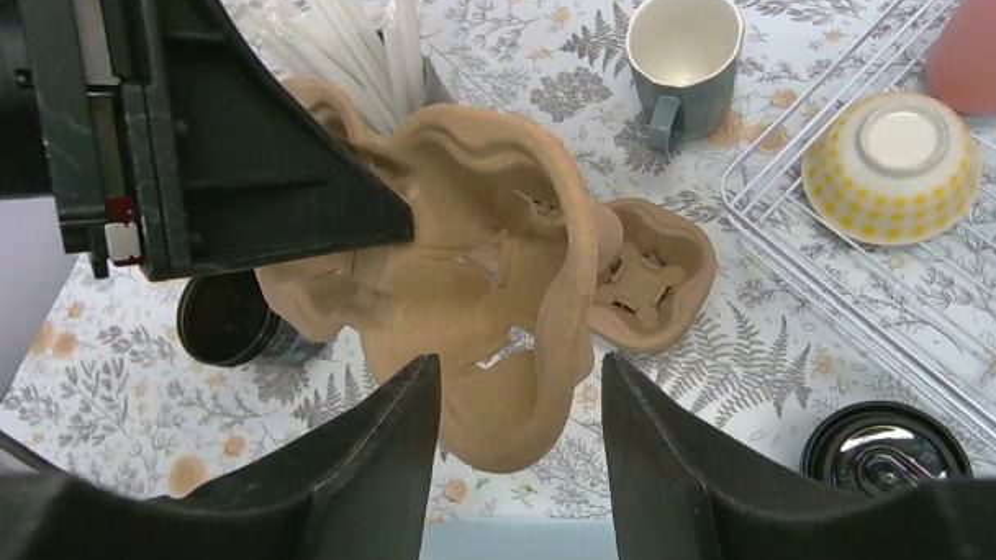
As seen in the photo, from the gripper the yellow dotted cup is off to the right.
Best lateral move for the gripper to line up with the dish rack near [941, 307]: right.
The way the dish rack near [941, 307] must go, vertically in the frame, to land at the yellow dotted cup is up.
